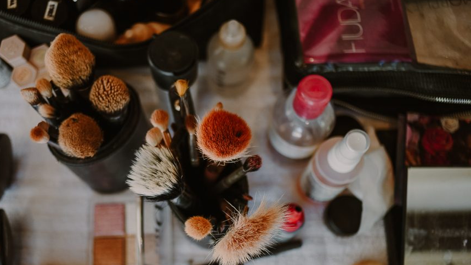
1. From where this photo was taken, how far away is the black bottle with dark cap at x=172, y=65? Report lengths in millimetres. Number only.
473
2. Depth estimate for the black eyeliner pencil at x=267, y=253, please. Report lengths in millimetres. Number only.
506
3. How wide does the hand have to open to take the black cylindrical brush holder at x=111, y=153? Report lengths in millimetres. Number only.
78
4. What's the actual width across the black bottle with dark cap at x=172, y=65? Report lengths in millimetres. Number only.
46
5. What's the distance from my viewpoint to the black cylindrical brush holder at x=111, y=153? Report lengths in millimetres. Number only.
457
